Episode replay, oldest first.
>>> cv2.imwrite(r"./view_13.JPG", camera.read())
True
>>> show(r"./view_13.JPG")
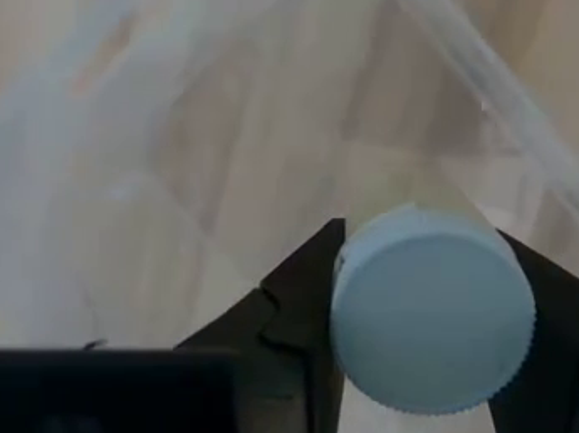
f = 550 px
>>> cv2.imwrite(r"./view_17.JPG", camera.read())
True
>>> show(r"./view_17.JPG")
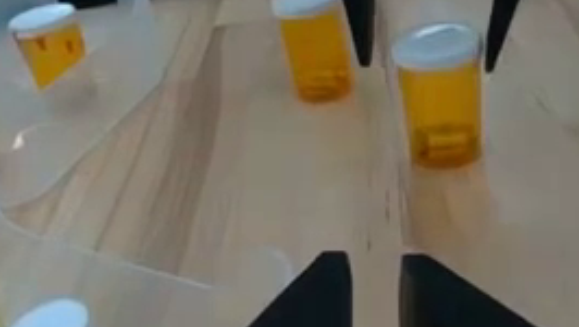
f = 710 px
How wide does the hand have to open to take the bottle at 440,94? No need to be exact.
4cm.
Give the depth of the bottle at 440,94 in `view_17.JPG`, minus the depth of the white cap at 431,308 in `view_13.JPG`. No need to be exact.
28cm.
